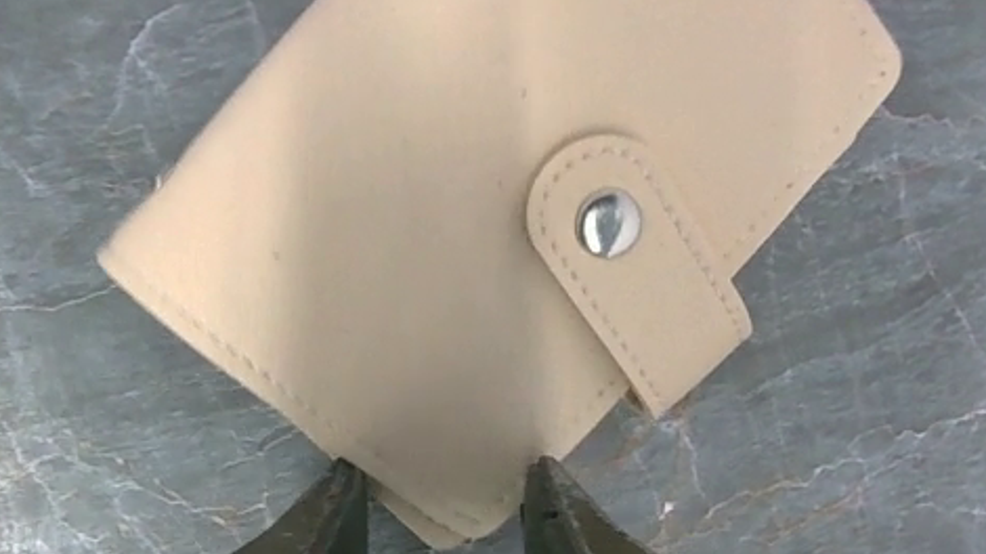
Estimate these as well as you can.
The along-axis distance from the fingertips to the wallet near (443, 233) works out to 1.7 cm.
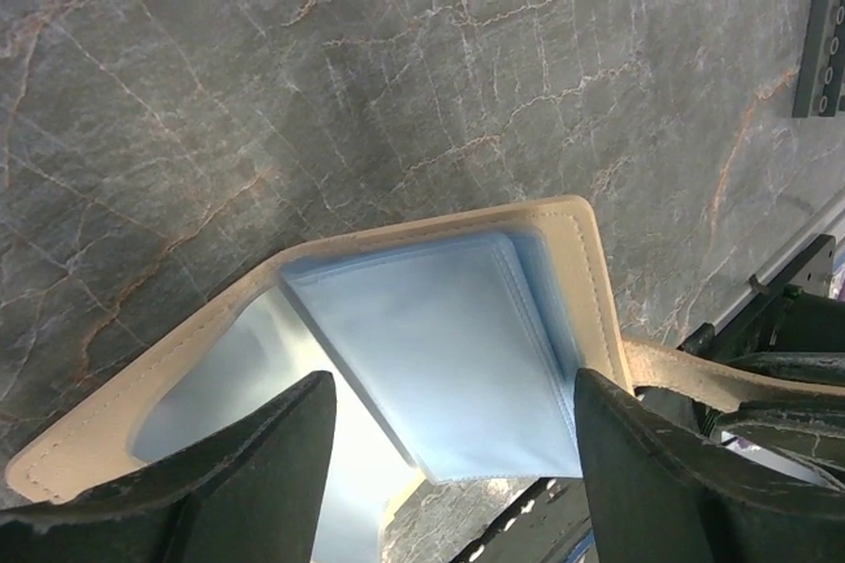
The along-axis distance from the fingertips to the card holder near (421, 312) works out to 1.3 cm.
